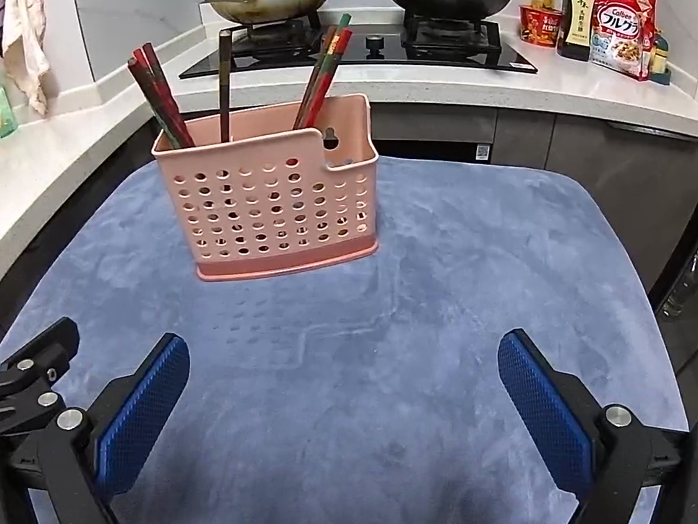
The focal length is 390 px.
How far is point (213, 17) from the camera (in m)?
1.084
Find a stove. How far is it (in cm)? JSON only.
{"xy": [419, 41], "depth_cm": 78.5}
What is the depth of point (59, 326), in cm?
12.7
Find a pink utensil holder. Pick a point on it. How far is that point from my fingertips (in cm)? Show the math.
Where the fingertips would meet: pixel (348, 336), depth ≈ 12.9 cm
Pink utensil holder: pixel (275, 201), depth ≈ 31.7 cm
Ahead = object depth - fingertip depth = 31.7 - 12.9 = 18.8 cm
Right of the fingertips ≈ -6.0 cm
Down from the fingertips ≈ -6.1 cm
Straight-line distance = √(ahead² + right² + down²) = √(18.8² + (-6.0)² + (-6.1)²) = 20.7 cm
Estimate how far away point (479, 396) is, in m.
0.259
